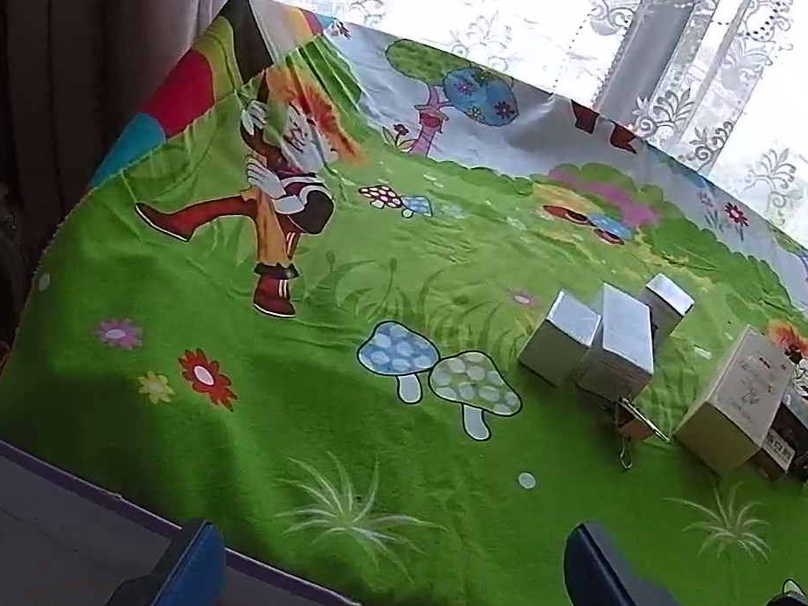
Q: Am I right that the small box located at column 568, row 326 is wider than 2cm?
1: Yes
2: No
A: 1
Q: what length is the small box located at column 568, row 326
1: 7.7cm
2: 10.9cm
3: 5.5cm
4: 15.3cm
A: 3
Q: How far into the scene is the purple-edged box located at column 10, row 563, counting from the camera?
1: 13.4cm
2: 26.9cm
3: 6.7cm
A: 2
